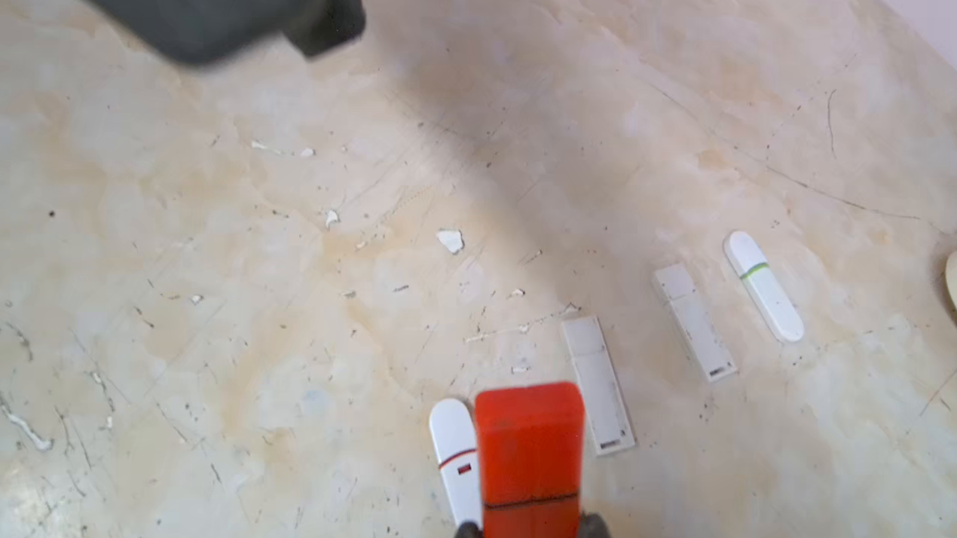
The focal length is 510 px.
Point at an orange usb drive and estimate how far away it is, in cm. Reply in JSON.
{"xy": [528, 421], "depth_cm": 8.2}
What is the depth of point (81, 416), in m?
0.18
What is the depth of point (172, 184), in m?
0.22
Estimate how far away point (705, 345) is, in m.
0.24
